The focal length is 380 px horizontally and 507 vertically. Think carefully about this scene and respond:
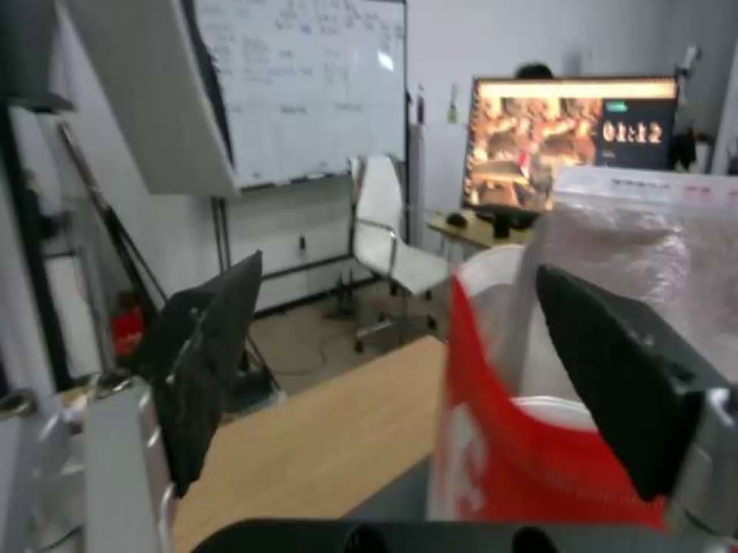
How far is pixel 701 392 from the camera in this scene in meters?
0.072

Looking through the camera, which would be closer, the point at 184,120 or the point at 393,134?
the point at 184,120

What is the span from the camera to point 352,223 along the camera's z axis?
96.19 inches

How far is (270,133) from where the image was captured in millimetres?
2652

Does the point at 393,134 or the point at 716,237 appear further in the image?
the point at 393,134

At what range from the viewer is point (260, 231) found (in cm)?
288.9

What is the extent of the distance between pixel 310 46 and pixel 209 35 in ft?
2.281

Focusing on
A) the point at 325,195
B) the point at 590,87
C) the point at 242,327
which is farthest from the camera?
the point at 325,195

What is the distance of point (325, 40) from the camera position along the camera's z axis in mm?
2747

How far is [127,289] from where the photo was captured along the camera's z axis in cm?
246.9

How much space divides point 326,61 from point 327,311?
1.453 meters

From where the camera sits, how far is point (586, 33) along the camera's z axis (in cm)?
445.2

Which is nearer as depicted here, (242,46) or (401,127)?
(242,46)

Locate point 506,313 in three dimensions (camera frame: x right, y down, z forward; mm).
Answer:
(145, 29, 389)

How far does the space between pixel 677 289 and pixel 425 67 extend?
3.296m

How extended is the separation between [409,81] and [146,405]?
350.6 cm

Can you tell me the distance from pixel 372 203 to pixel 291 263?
34.78 inches

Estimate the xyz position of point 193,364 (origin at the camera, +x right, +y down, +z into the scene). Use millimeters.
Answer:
(-42, 16, 89)

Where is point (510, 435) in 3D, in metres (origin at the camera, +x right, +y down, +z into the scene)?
(0.074, 0.061, 0.191)

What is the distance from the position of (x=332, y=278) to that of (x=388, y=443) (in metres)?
2.736

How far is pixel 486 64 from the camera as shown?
12.220 feet

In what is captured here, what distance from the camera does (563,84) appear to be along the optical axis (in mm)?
1287

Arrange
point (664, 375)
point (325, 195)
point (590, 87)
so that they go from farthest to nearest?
point (325, 195), point (590, 87), point (664, 375)
